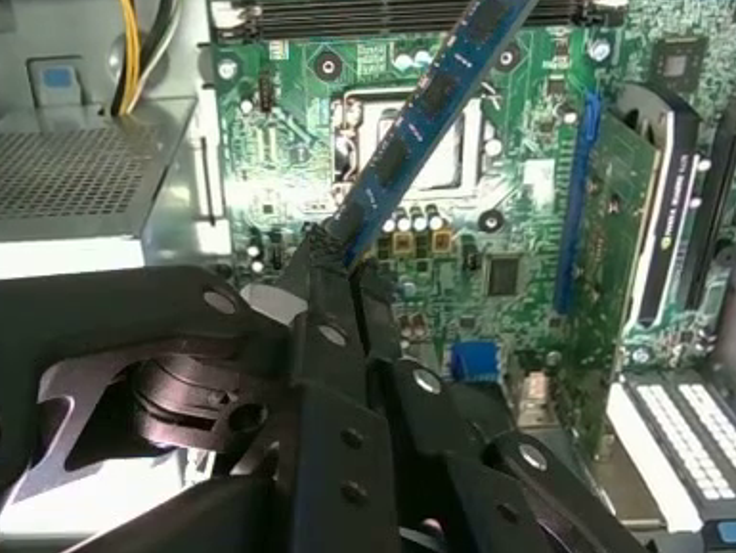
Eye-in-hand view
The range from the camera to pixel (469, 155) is 35.1 centimetres.
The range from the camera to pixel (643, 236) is 29.8 centimetres.
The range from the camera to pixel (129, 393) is 10.9 centimetres.
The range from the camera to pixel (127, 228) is 21.1 centimetres.
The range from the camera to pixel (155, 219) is 23.4 centimetres.
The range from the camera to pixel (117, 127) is 30.6 centimetres.
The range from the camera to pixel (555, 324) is 39.7 centimetres.
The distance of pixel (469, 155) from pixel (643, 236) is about 8.7 centimetres.
